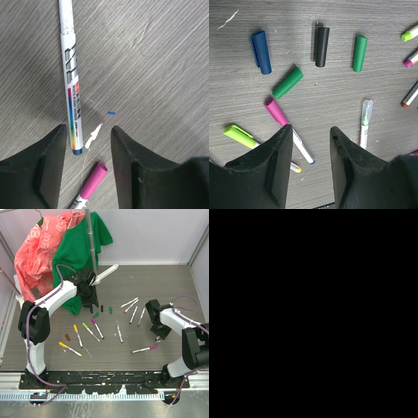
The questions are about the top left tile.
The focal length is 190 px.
Query: Suppose you drive the end effector forward by 0.9 centimeters. Would you still come up short of the white pen @ [70, 77]?
Result: Yes.
Query: left shift needed to align gripper with the white pen @ [70, 77]?
Result: Yes.
